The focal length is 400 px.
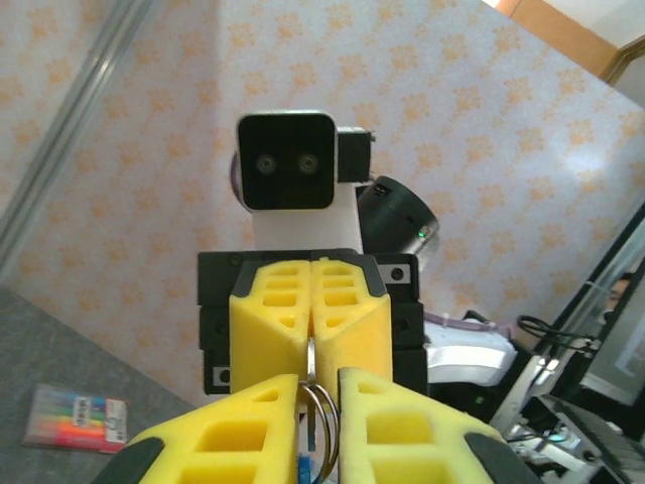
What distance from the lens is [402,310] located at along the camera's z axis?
0.176 m

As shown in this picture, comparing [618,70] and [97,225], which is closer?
[97,225]

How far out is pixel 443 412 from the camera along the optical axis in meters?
0.069

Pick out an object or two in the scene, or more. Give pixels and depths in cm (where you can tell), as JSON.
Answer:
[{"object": "colourful flat pack", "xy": [76, 416], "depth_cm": 56.3}, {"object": "wire keyring", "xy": [329, 424]}]

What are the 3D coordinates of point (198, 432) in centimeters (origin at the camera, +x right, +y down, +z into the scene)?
(-2.0, 3.1, 6.5)

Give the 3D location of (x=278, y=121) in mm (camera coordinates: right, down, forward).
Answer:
(-16, -49, 161)

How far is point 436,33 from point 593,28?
6.734 ft

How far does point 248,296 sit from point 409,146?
69.8 centimetres

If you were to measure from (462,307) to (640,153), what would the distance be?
43.9cm

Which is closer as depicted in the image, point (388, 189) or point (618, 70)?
point (388, 189)

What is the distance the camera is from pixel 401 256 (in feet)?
0.611

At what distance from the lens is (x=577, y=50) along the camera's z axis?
215.2 centimetres

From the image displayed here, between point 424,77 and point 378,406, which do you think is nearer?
point 378,406

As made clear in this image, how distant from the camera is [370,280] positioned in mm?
133

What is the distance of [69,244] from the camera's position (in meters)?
0.807

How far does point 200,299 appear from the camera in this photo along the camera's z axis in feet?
0.567

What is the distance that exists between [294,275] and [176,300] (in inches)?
28.92

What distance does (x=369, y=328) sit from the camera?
4.33 inches
